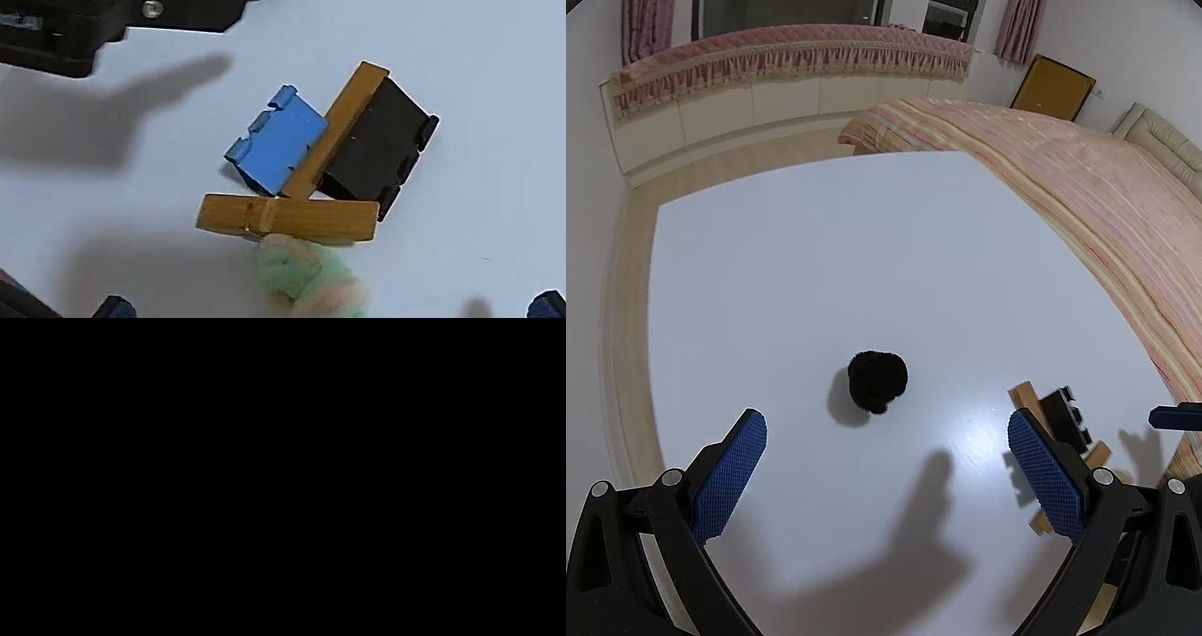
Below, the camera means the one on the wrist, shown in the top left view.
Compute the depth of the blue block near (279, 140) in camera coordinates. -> Around 15.4cm.
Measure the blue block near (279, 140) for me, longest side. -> Around 3.4cm.
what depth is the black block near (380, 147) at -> Around 15.2cm.
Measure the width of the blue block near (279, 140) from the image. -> Around 2.0cm.
